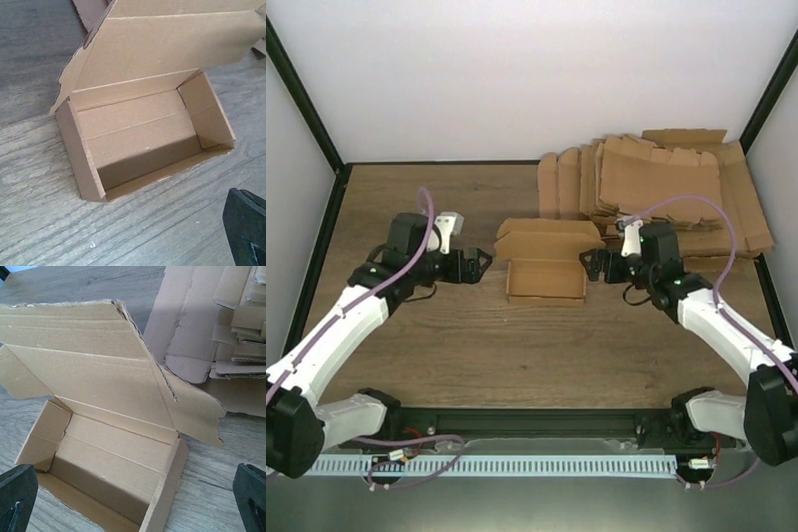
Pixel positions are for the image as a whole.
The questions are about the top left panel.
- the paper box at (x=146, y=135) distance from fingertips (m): 0.25
